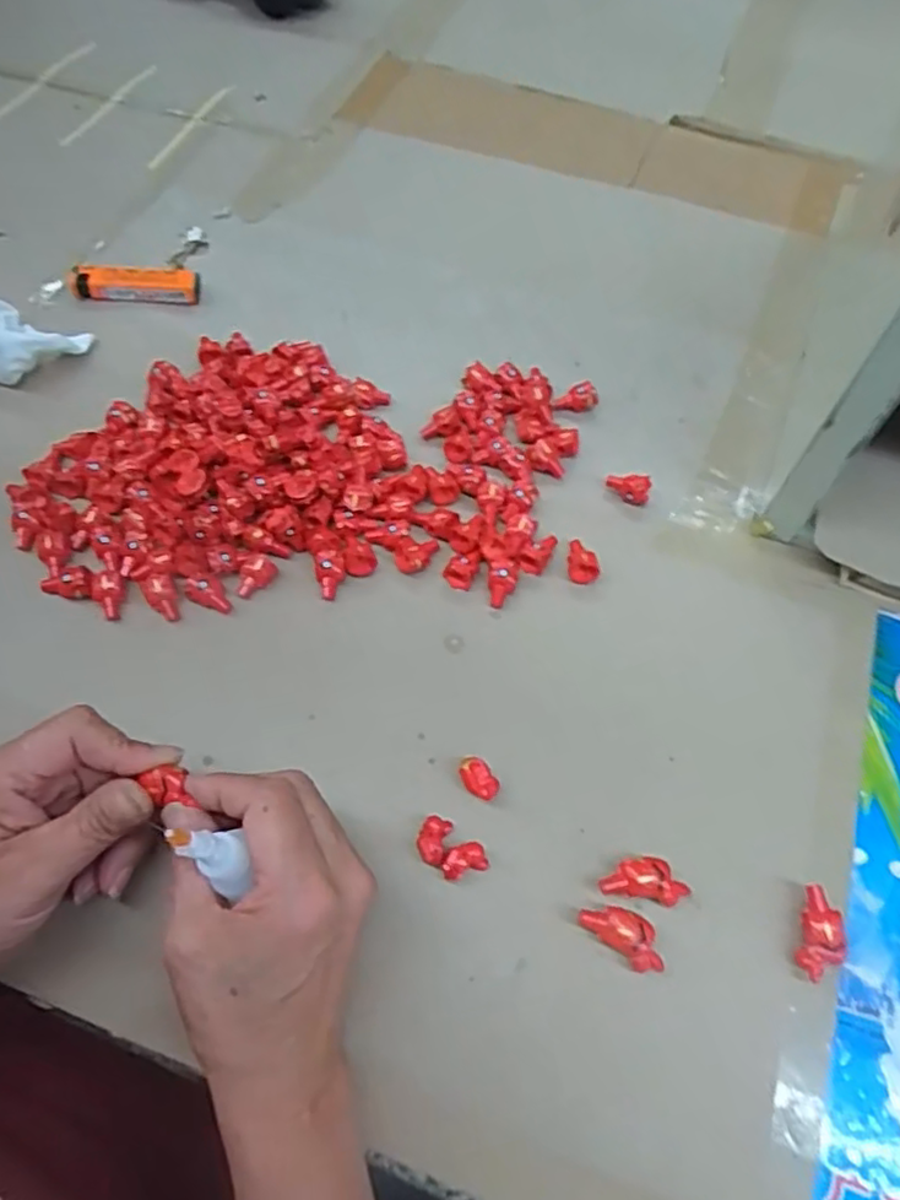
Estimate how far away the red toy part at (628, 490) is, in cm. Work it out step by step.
Edge pixels: (605, 485), (651, 485)
Physical size ≈ 2.7 cm
Size in pixels = 651 − 605 = 46 px
Focal length ≈ 760 px
Distance = focal length × physical size ÷ size in pixels = 760 × 2.7 ÷ 46 = 44.6 cm
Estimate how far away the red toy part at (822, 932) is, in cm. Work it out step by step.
Edge pixels: (821, 885), (807, 979)
Physical size ≈ 4.1 cm
Size in pixels = √((821 − 807)² + (979 − 885)²) = 95 px
Distance = focal length × physical size ÷ size in pixels = 760 × 4.1 ÷ 95 = 32.8 cm
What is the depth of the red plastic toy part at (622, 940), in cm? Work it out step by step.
Edge pixels: (584, 909), (661, 972)
Physical size ≈ 4.3 cm
Size in pixels = √((661 − 584)² + (972 − 909)²) = 99 px
Distance = focal length × physical size ÷ size in pixels = 760 × 4.3 ÷ 99 = 33.0 cm
